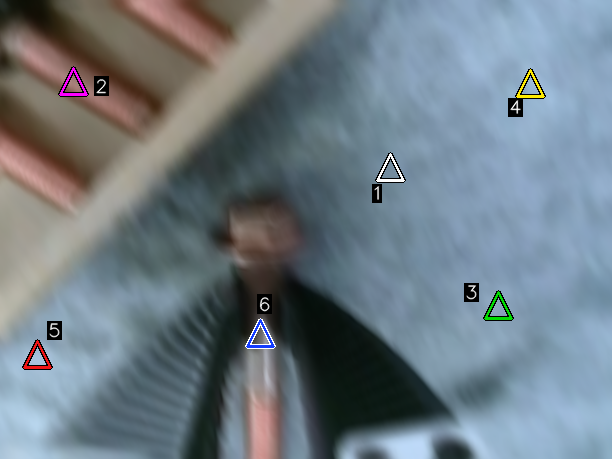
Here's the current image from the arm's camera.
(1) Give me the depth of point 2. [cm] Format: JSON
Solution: {"result_cm": 9.3}
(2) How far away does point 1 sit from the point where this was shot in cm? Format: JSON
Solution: {"result_cm": 10.3}
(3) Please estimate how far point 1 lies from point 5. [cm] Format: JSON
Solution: {"result_cm": 9.4}
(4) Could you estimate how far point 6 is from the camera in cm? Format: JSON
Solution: {"result_cm": 11.3}
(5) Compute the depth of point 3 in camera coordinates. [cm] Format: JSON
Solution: {"result_cm": 11.1}
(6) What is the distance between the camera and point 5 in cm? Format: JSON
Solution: {"result_cm": 11.9}
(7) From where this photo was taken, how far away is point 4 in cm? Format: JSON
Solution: {"result_cm": 9.8}
